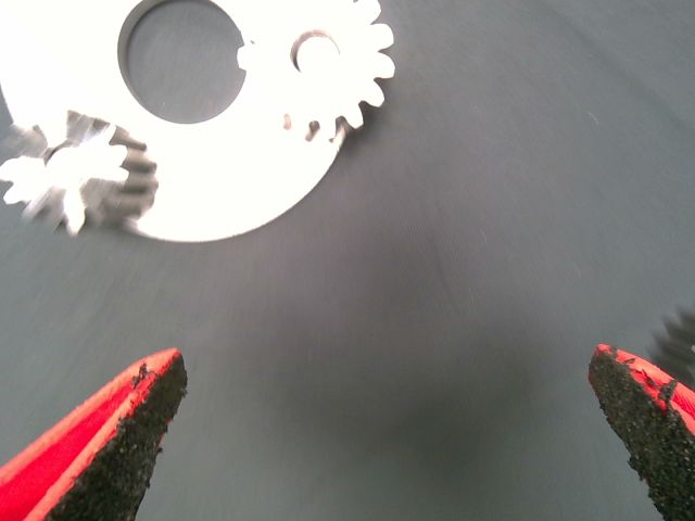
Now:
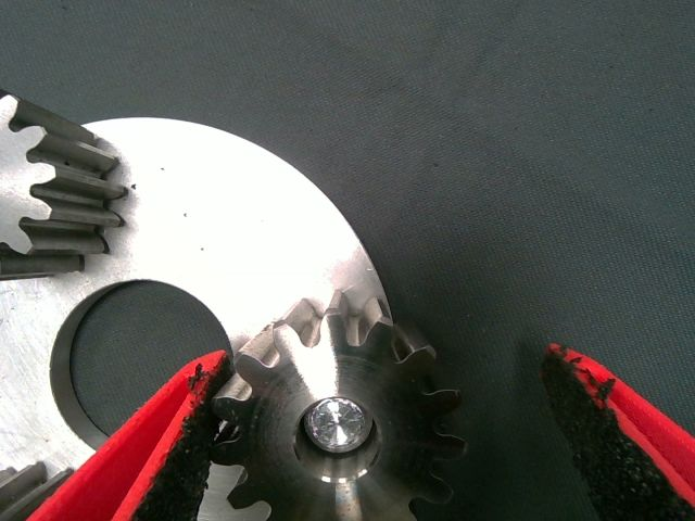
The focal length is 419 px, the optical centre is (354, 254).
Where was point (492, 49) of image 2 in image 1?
out of view
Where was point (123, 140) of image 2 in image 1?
out of view
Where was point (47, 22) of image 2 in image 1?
out of view
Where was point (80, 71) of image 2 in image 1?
out of view
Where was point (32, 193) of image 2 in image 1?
out of view
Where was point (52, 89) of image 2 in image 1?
out of view
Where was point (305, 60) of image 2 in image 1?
out of view
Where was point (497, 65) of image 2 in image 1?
out of view
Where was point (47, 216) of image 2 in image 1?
out of view
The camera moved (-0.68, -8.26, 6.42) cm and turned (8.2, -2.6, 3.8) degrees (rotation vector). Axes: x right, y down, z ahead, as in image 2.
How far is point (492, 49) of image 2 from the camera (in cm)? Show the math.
In image 1: out of view, so can't triangulate
Depth ≈ 12.1 cm
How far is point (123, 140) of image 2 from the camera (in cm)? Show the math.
In image 1: out of view, so can't triangulate
Depth ≈ 11.2 cm
